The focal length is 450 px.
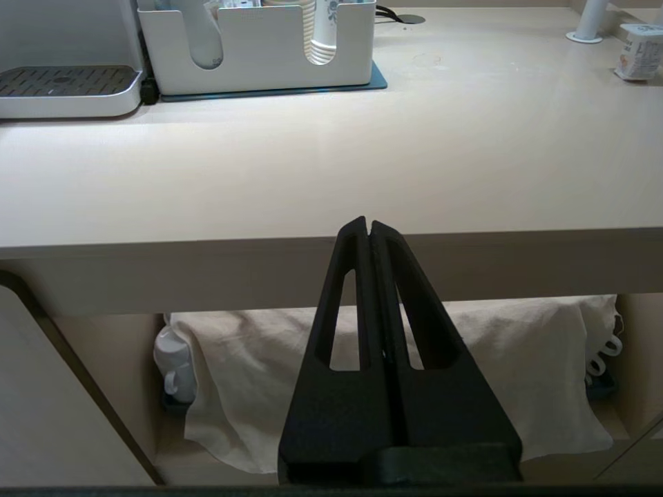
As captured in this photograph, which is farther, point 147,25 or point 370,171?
point 147,25

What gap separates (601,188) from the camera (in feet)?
1.448

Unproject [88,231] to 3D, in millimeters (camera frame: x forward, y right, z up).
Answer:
(383, -208, 15)

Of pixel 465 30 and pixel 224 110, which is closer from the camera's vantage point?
pixel 224 110

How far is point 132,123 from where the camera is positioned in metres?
0.527

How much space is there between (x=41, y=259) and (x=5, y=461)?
1.446 ft

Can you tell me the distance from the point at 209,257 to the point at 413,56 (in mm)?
487

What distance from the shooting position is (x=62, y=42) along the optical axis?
1.843ft

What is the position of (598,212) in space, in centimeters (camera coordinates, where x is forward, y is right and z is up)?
(41.3, 24.5, 3.3)

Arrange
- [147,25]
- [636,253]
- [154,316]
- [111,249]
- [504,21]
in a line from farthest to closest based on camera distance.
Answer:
1. [504,21]
2. [154,316]
3. [147,25]
4. [636,253]
5. [111,249]

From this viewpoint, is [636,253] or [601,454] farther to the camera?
[601,454]

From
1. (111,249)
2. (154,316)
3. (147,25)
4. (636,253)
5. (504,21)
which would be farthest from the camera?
(504,21)

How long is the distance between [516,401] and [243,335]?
1.500 feet

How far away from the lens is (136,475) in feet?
2.264

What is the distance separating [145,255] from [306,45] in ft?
1.130

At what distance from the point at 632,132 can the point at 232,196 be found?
1.523 ft

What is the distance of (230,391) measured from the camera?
0.717 m

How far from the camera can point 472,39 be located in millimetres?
753

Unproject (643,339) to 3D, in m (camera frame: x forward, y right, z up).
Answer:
(0.722, 0.503, -0.148)

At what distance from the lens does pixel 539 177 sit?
45.4 centimetres

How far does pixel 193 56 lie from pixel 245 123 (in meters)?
0.112

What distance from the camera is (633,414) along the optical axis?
757 millimetres

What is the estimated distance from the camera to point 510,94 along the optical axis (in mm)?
598
